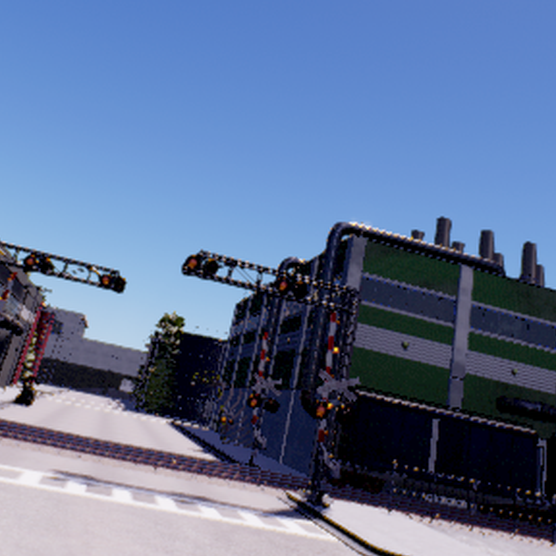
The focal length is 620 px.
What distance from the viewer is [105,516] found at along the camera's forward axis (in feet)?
55.6

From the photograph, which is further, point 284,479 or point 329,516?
point 284,479

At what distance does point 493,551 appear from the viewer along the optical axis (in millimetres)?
27351

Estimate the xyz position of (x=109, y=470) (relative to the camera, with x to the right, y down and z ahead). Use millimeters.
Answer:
(-6530, 7208, 25637)

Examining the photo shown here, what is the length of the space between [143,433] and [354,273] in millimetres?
21771

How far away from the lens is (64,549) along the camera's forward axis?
13094 mm

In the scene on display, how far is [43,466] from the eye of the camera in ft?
75.5

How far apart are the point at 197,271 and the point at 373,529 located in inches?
474

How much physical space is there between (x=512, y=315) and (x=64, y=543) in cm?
3636

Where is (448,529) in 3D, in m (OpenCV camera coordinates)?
(7.47, 10.65, 29.06)

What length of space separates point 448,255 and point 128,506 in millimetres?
30772

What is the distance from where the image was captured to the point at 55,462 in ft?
80.6

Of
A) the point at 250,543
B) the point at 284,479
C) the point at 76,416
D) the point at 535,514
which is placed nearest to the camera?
the point at 250,543

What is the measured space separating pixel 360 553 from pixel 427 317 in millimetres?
24234

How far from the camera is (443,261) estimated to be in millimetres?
42742

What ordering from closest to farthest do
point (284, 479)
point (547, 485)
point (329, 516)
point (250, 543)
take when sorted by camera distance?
point (250, 543), point (329, 516), point (284, 479), point (547, 485)

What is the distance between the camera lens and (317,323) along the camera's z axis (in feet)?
133

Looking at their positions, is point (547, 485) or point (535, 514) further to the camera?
point (547, 485)

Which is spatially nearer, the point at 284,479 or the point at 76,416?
the point at 284,479

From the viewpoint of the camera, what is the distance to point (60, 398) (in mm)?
80856

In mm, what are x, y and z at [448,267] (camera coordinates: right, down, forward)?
(11775, -964, 42775)

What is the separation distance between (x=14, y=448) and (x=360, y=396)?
17030 mm

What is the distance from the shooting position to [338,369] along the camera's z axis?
28708 millimetres
